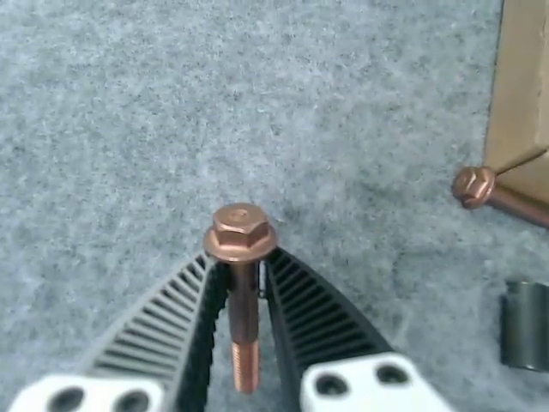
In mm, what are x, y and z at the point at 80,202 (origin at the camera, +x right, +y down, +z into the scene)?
(-84, -1, 168)

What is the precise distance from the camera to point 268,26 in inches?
8.27

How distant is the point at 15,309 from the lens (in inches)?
5.96

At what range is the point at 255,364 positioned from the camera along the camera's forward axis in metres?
0.131

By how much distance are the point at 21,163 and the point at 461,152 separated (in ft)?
0.671

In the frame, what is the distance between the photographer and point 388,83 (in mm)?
203

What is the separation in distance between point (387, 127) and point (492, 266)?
0.080m

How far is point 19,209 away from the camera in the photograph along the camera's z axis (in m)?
0.165

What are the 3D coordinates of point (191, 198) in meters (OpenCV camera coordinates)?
(-0.037, -0.003, 0.172)

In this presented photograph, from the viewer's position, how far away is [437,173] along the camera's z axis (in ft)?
0.609

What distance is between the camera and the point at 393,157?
187mm

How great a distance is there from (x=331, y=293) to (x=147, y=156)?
0.379 ft

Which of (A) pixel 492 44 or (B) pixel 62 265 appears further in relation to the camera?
(A) pixel 492 44

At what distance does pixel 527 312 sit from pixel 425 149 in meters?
0.083

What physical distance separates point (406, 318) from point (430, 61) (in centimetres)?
13.7

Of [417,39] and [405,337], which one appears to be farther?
[417,39]

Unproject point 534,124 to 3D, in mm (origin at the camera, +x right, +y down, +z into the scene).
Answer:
(103, -31, 153)

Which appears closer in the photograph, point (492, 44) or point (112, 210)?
point (112, 210)

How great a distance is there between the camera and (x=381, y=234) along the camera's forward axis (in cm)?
17.2

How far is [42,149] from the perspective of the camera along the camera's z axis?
175 mm

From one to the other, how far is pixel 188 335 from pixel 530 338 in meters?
0.137
